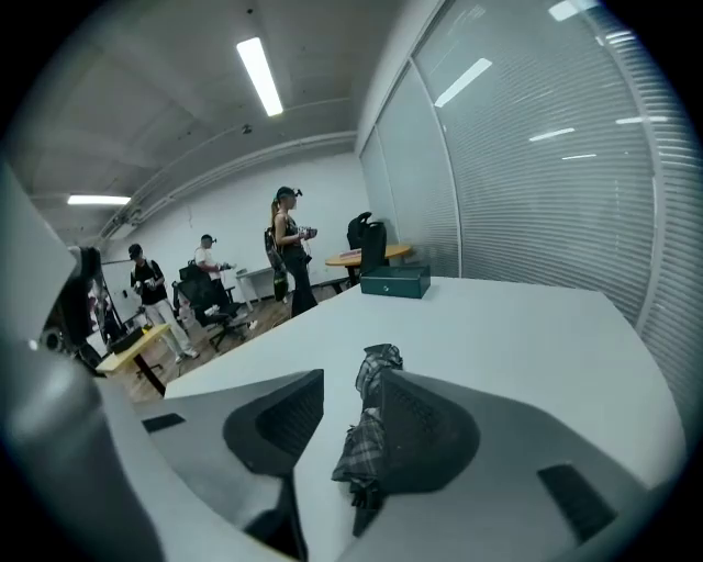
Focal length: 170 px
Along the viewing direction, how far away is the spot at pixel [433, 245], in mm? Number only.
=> 1381
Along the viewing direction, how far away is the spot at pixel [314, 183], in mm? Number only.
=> 2721
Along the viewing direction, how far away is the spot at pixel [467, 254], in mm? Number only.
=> 1006
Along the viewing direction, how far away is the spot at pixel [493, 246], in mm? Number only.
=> 778
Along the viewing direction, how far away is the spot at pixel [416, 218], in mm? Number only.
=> 1528
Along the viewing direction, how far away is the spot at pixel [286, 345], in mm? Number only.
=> 424
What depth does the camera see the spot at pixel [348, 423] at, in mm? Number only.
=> 200
